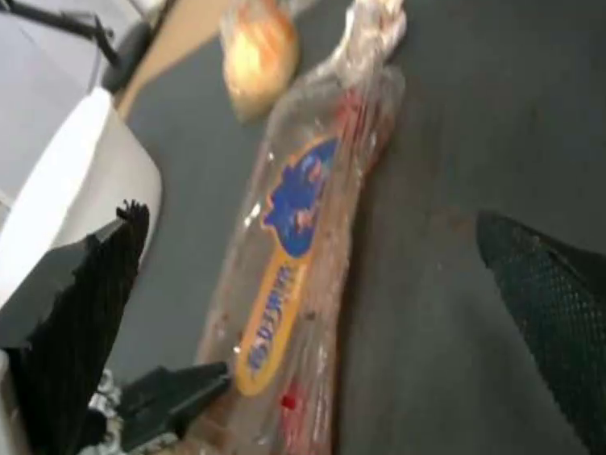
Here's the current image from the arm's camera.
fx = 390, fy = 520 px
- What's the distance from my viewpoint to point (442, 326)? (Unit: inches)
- That's 7.6 in.
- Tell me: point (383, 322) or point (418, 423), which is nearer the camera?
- Point (418, 423), it seems.
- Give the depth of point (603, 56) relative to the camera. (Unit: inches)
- About 7.8 in from the camera.
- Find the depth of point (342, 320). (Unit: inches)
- Point (342, 320) sits about 8.9 in away.
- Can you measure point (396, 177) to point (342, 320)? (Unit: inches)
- About 2.9 in, straight-line.
